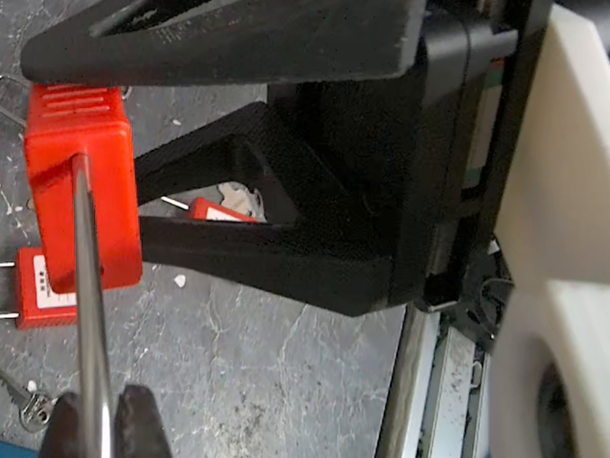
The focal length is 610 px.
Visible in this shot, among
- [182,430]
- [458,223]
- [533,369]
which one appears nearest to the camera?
[533,369]

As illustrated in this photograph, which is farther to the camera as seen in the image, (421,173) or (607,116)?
(421,173)

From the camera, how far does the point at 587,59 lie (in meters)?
0.128

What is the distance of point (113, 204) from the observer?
11.7 centimetres

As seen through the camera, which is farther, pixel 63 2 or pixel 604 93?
pixel 63 2

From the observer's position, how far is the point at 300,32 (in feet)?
0.381

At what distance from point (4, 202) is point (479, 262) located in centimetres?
27.9

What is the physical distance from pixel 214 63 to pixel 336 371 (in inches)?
13.59

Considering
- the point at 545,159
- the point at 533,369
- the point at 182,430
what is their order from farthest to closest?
the point at 182,430
the point at 545,159
the point at 533,369

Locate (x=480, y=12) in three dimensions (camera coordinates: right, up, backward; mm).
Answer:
(33, 41, -132)

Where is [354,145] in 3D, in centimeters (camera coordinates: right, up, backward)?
(1.1, 2.0, -16.3)

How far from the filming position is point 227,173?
0.611ft

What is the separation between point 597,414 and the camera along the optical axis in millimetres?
87

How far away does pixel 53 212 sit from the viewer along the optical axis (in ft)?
0.378

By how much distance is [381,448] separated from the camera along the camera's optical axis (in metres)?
0.453

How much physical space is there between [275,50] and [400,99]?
0.032 metres

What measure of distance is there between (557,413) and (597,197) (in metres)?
0.035

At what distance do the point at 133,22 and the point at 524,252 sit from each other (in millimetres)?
91

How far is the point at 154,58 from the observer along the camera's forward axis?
11.6 centimetres

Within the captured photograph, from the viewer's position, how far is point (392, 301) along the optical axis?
0.164 meters

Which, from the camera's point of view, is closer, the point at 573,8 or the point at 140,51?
the point at 140,51

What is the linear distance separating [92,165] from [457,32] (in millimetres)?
73

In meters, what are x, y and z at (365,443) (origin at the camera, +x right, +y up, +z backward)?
(0.028, -0.117, -0.436)
